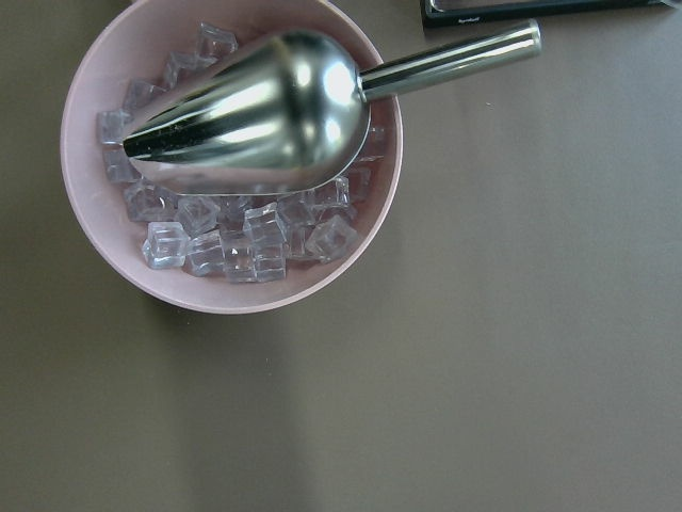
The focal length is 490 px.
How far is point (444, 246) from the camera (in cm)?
37.8
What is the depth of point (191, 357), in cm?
37.9
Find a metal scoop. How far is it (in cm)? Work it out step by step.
Location: (275, 120)
Opposite edges: (296, 30), (363, 141)
Span in the image = √((363 - 296)² + (141 - 30)²) = 130 px
Real span ≈ 7.1 cm
Depth = focal length · real span / span in the image = 490 · 7.1 / 130 = 26.8 cm
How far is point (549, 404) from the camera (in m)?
0.374
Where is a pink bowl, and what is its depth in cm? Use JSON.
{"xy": [133, 47], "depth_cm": 30.3}
